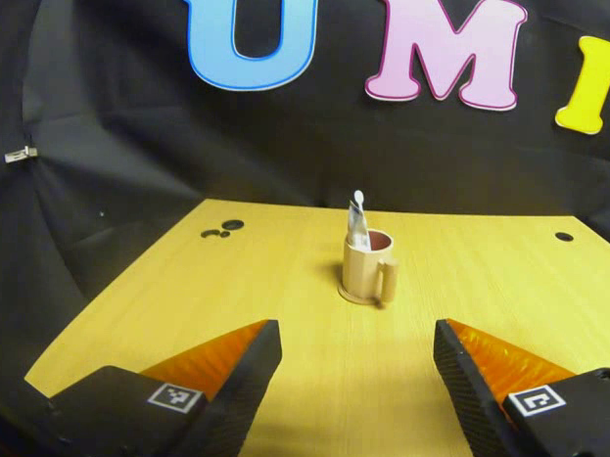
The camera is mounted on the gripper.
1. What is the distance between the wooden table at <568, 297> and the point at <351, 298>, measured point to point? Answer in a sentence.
The Euclidean distance from the wooden table at <568, 297> to the point at <351, 298> measures 14.8 inches.
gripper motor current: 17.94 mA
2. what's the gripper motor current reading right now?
the gripper motor current is 17.94 mA.
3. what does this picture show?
a gripper's view of a beige mug on a light wood table, with a black backdrop and colorful letters behind it.
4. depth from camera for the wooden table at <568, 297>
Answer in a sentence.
In this image, the depth of the wooden table at <568, 297> is roughly 15.0 inches.
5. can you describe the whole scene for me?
a beige mug with something silvery sticking out of it stands on a light wooden table. behind it hangs a dark sheet with big blue, pink and yellow letters near the top. two dark gripper fingers with orange inner parts and square black and white markers reach in from the bottom.
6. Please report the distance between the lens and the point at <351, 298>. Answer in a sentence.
Relative to the camera, the point at <351, 298> sits at a depth of 19.2 inches.
